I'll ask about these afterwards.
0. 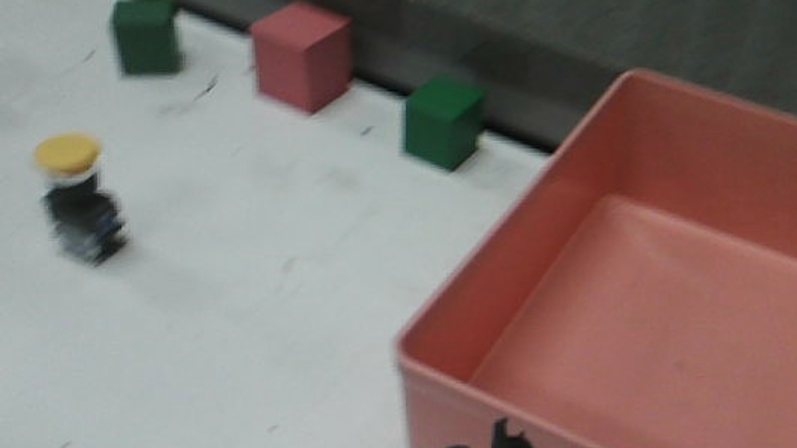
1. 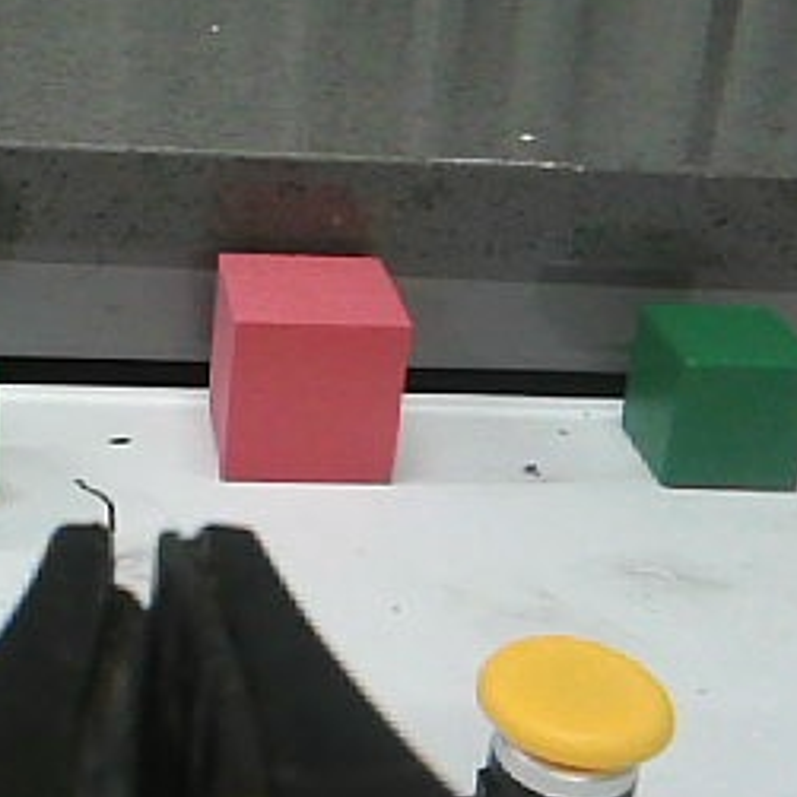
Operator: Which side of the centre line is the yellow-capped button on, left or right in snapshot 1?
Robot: right
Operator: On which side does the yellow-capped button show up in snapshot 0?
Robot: left
